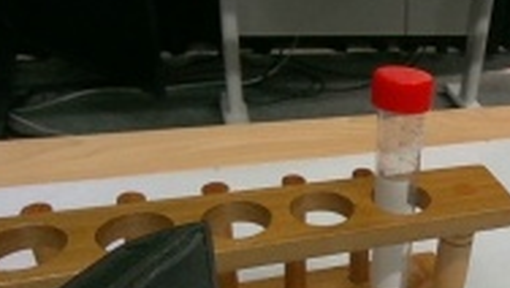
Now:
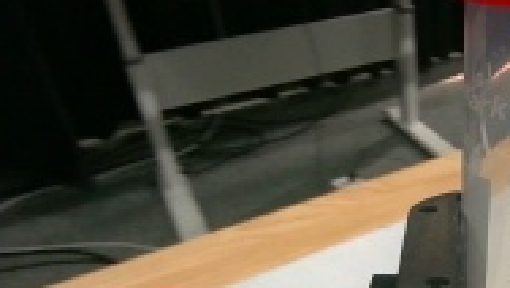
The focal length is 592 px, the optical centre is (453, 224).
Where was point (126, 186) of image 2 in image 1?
[187, 102]
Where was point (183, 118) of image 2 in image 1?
[253, 51]
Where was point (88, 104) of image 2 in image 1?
[167, 18]
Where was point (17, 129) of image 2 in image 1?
[105, 23]
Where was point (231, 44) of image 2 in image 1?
out of view
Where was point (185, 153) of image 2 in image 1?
[250, 83]
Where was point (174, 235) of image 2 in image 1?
hidden
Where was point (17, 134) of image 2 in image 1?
[104, 29]
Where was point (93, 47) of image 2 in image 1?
out of view
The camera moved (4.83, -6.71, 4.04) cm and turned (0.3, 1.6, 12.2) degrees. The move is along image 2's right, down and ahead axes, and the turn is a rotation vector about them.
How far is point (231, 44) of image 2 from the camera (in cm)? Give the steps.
Match in image 1: out of view, so can't triangulate
Depth by eye ≈ 157.6 cm
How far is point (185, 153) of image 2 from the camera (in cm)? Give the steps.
Match in image 1: (250, 83)
Lens distortion: small
Corrected for the turn = (250, 83) rotated by (-0.3, -1.6, -12.2) degrees = (206, 133)
Parallax in x = 206 − 185 = 21 px
Pixels from centre = 206 − 453 = -247 px
Depth = (focal length × move right − pixels from centre × move ahead) ÷ parallax = (592 × 4.83 − (-247) × 4.04) ÷ 21 = (2859.36 − (-997.88)) ÷ 21 = 3857.24 ÷ 21 = 183.7 cm
